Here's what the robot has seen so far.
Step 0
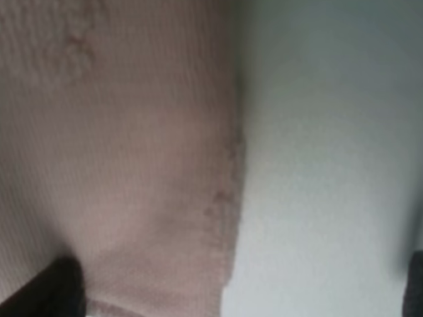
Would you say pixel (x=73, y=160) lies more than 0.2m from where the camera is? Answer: No.
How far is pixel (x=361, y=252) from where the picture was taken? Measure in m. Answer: 0.121
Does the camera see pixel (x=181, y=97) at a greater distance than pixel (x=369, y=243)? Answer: No.
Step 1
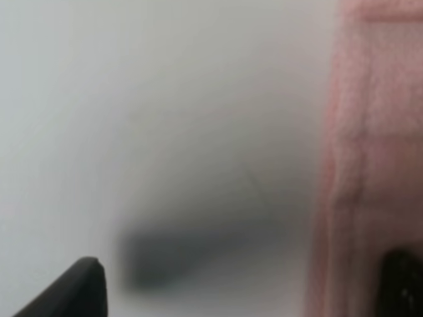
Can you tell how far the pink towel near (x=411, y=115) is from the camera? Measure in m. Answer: 0.111
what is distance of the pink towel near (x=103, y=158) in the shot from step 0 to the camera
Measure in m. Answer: 0.106
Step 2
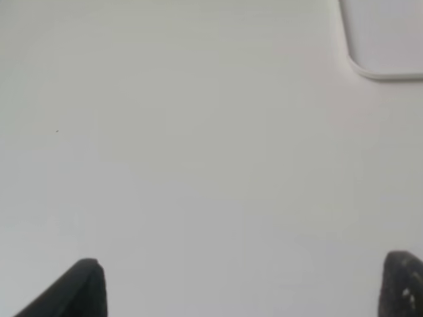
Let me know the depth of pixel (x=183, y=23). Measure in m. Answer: 0.595
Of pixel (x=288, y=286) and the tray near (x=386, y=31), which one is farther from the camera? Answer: tray near (x=386, y=31)
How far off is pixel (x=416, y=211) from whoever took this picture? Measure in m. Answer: 0.417
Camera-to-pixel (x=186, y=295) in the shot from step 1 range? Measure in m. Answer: 0.138
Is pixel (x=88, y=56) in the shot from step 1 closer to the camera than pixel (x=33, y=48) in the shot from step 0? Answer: No.
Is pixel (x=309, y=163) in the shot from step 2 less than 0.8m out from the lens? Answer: Yes.
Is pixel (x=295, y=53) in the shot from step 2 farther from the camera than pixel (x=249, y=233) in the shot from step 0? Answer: Yes.
